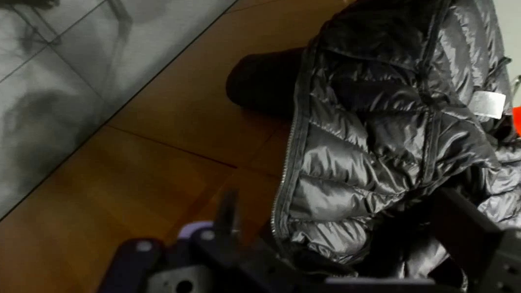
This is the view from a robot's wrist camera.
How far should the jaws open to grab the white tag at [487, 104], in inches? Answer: 1.8 inches
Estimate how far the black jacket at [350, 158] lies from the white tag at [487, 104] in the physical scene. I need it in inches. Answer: 10.8 inches
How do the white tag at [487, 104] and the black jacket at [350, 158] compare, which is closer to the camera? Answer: The black jacket
